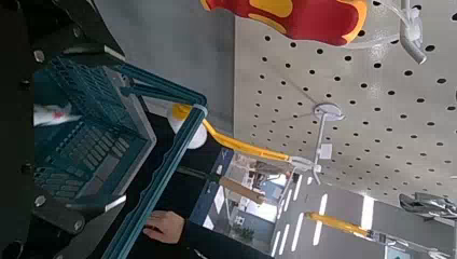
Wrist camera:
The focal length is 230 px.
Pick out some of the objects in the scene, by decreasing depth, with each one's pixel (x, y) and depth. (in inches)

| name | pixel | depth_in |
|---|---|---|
| metal pegboard hook | [324, 112] | 12.2 |
| yellow handled tool | [180, 111] | 10.7 |
| teal plastic shopping basket | [121, 71] | 10.2 |

